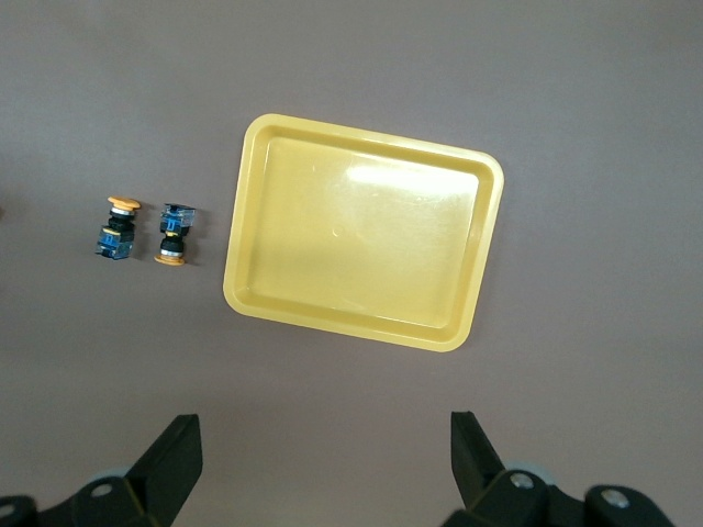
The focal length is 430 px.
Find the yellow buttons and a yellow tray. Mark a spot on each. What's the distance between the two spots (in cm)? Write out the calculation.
Yellow buttons: at (118, 227), depth: about 55.8 cm
Yellow tray: at (236, 276), depth: about 56.6 cm
Offset across the image: about 16.8 cm
Depth offset = 56.6 - 55.8 = 0.8 cm
Distance = sqrt(offset across the image^2 + depth offset^2) = sqrt(16.8^2 + 0.8^2) = 16.8 cm
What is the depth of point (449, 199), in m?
0.563
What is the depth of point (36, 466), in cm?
64.1
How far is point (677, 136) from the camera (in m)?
0.538
